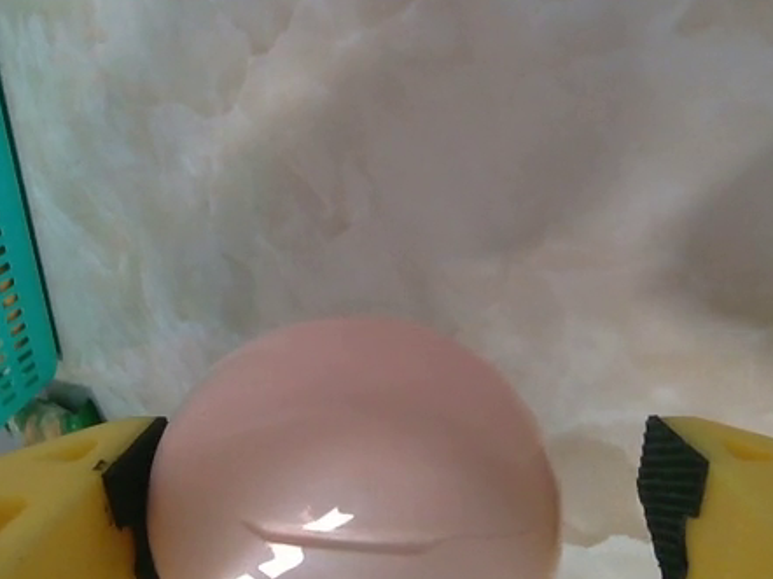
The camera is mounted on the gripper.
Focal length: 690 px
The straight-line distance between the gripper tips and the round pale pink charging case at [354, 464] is 0.015 m.
